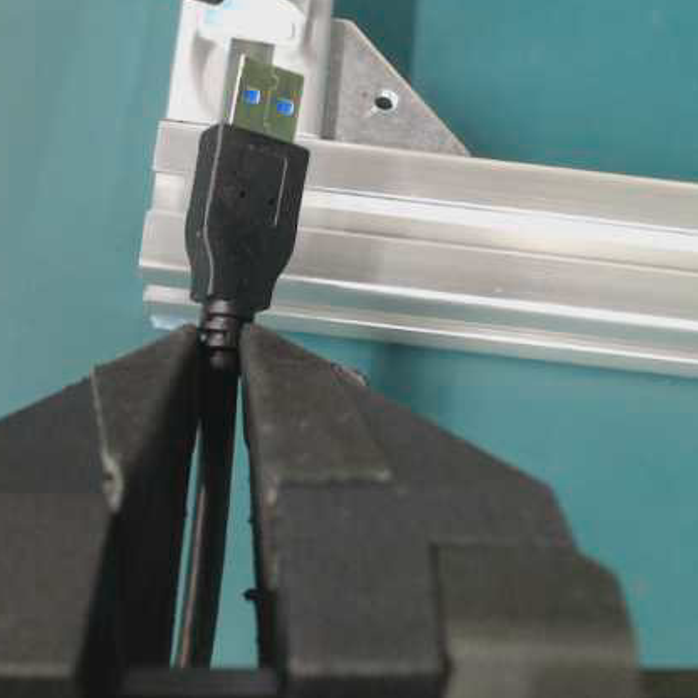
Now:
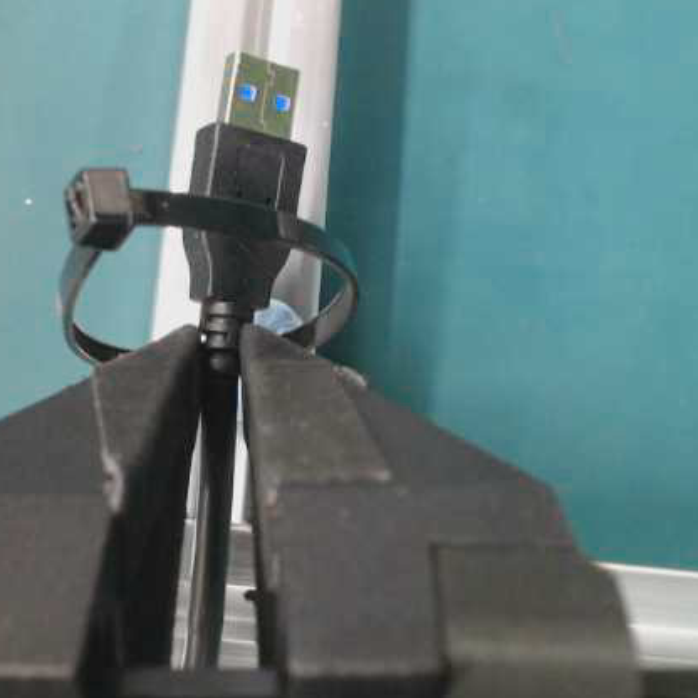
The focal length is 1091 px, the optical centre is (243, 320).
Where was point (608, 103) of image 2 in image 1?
out of view
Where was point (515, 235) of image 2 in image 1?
out of view
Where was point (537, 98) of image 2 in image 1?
out of view
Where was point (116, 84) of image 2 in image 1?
out of view
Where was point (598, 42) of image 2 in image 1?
out of view
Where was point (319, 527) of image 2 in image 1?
on the gripper
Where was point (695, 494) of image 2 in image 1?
out of view
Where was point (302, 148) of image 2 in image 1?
moved
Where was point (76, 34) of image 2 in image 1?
out of view
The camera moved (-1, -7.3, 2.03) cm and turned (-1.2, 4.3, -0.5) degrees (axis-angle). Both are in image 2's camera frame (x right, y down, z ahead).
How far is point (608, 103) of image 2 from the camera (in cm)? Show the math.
In image 1: out of view, so can't triangulate
Depth ≈ 25.0 cm
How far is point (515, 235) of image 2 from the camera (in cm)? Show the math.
In image 1: out of view, so can't triangulate
Depth ≈ 23.6 cm
